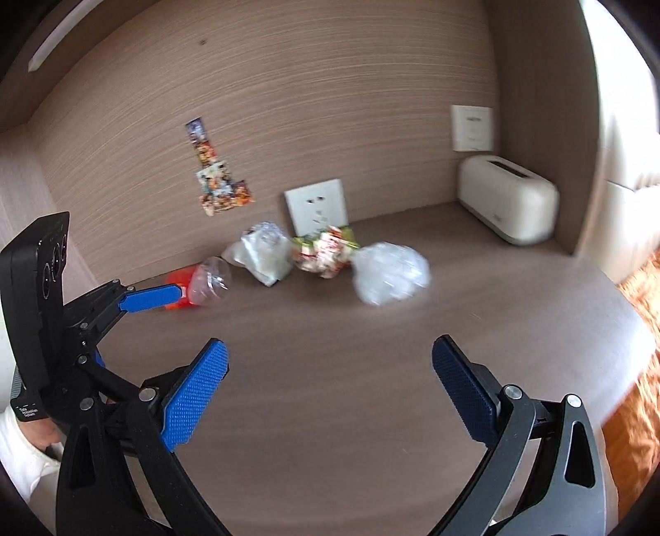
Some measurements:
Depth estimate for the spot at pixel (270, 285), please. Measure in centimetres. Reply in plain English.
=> Looking through the camera, the spot at pixel (270, 285) is about 33.4 centimetres away.
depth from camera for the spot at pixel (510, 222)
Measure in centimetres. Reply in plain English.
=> In camera coordinates, the spot at pixel (510, 222) has a depth of 28.7 centimetres.
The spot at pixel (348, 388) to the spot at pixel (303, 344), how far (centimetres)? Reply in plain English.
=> The 3D distance between the spot at pixel (348, 388) and the spot at pixel (303, 344) comes to 7.1 centimetres.
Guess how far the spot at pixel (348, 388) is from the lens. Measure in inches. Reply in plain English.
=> The z-distance from the camera to the spot at pixel (348, 388) is 8.1 inches.
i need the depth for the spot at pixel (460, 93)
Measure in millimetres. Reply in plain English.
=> Relative to the camera, the spot at pixel (460, 93) sits at a depth of 306 millimetres.
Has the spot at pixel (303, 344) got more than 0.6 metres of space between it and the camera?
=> No
